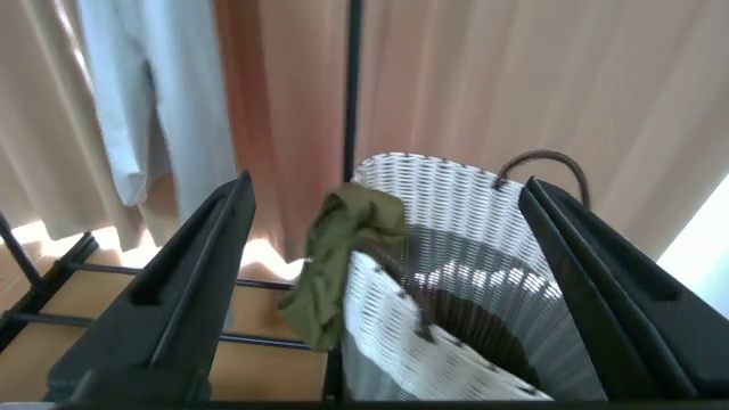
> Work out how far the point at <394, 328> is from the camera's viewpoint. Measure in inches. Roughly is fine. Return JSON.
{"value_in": 17}
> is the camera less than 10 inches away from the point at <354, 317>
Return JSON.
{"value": false}
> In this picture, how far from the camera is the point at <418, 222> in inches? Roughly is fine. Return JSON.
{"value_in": 29}
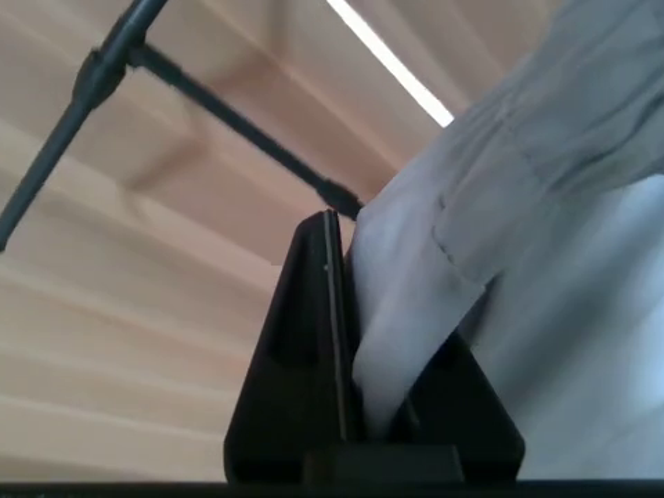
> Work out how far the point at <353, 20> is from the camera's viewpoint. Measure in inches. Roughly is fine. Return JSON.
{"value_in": 23}
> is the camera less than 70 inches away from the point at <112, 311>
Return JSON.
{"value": true}
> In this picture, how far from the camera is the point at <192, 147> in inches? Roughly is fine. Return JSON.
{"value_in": 26}
